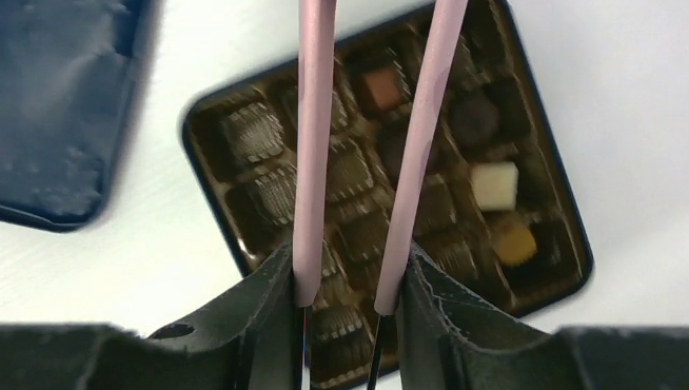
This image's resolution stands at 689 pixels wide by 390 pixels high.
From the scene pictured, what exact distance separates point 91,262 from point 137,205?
5.0 cm

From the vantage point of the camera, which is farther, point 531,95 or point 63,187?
point 63,187

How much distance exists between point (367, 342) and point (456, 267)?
69 millimetres

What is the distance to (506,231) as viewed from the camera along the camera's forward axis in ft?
0.871

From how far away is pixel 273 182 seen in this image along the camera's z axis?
265 millimetres

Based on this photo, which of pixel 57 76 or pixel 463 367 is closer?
pixel 463 367

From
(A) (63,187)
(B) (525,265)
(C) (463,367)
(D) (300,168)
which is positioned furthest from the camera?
(A) (63,187)

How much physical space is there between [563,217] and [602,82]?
0.355ft

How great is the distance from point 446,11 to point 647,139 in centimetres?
27.8

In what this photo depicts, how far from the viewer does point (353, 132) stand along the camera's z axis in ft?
0.834

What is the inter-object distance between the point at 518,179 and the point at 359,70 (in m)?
0.109

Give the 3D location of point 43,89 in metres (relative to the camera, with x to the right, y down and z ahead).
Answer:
(-0.183, -0.064, 0.278)

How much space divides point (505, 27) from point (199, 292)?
24.6cm

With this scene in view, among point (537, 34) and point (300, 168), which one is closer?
point (300, 168)

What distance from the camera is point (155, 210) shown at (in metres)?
0.295

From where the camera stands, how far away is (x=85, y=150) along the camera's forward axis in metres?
0.285

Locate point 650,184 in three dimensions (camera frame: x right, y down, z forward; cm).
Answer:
(21.2, -0.7, 30.9)

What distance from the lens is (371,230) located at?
0.865ft

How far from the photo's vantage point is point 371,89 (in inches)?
9.92

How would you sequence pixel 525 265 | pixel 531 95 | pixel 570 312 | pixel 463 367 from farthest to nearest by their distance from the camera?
pixel 570 312 > pixel 525 265 > pixel 531 95 > pixel 463 367

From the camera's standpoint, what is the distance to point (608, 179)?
0.307m

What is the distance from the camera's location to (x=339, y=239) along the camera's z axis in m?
0.263

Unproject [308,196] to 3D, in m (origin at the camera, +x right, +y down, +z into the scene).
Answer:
(-0.009, 0.000, 0.109)
